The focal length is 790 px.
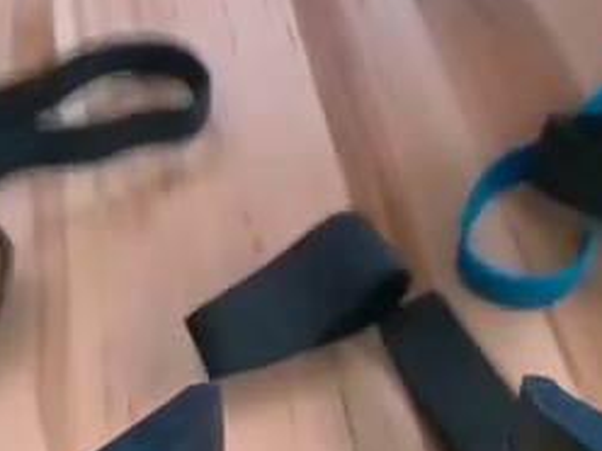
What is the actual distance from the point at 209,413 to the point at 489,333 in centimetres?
14.4

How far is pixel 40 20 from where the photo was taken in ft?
0.978

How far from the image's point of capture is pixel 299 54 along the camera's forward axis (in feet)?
0.933

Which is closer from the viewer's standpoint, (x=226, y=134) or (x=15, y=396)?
(x=15, y=396)

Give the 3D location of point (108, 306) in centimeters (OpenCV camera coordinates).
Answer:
(-5.6, 2.4, 22.7)

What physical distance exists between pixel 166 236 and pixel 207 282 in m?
0.021

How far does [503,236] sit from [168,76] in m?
0.126

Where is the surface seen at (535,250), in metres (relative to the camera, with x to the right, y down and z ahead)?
(0.070, 0.008, 0.234)

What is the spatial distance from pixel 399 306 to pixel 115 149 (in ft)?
0.335

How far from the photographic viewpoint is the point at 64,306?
0.747ft

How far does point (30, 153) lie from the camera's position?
23.8 cm

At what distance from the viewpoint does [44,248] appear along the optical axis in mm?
240

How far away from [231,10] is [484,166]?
0.113 m

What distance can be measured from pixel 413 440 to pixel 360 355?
0.028 metres

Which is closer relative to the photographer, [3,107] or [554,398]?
[554,398]

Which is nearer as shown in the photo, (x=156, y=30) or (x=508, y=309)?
(x=508, y=309)

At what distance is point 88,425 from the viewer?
207 mm

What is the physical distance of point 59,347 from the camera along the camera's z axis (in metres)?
0.220

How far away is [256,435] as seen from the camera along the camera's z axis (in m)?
0.204

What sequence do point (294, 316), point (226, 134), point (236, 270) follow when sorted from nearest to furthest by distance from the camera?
1. point (294, 316)
2. point (236, 270)
3. point (226, 134)

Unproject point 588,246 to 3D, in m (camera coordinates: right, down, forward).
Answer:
(0.082, 0.006, 0.226)

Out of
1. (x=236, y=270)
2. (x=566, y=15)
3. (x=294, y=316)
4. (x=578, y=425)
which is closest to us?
(x=578, y=425)

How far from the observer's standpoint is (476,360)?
0.199 m
